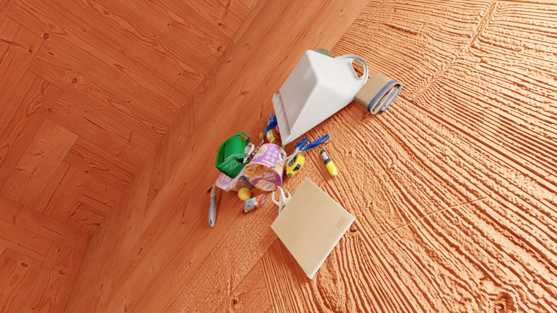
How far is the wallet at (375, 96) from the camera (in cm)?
92.4
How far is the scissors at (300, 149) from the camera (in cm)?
104.0
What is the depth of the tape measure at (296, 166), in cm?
105.9
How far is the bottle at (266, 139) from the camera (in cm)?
119.4
